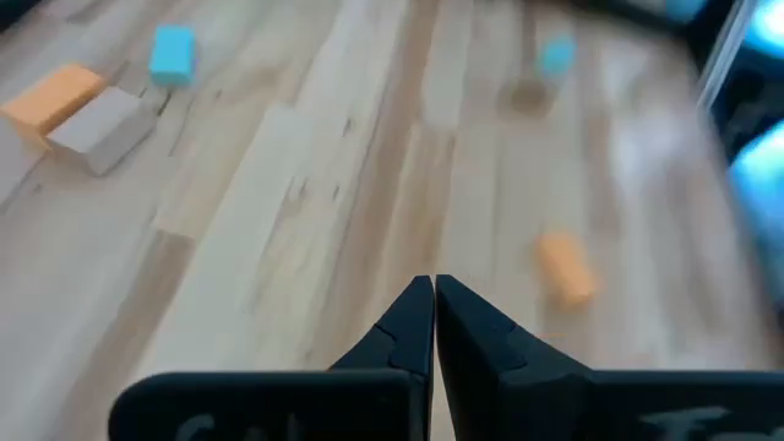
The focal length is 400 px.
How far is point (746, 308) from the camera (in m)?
0.36
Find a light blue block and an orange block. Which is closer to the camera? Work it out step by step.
Light blue block: at (175, 41), depth ≈ 35.5 cm
Orange block: at (570, 276), depth ≈ 32.2 cm
Compare the depths: 32.2 < 35.5
Closer to the camera: orange block
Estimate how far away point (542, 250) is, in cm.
33.4
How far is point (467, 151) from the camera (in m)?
0.39
